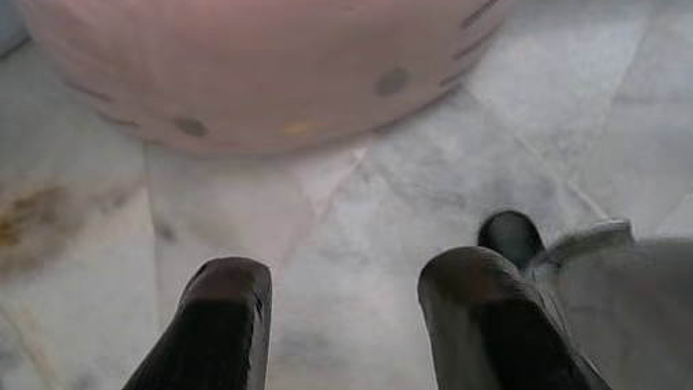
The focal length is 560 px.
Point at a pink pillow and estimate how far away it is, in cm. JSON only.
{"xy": [219, 34], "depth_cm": 38.7}
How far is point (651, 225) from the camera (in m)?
0.595
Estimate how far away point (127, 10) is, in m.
0.377
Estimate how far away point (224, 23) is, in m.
0.379
